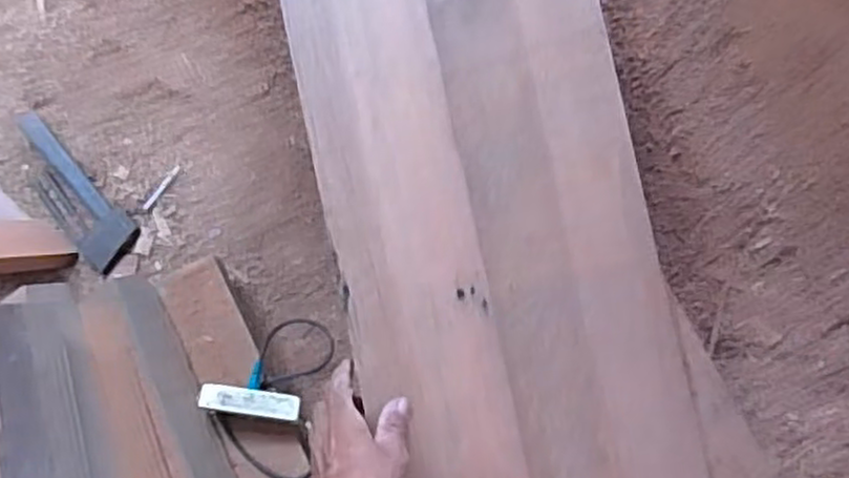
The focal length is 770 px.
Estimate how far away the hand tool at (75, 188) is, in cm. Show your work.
Edge pixels: (18, 119), (135, 246)
True span parallel to the image plane ~ 33.1 cm
Span in the image = sqrt((135 - 18)**2 + (246 - 119)**2) = 173 px
Distance from the camera = focal length * true span / span in the image = 770 * 33.1 / 173 = 147.3 cm
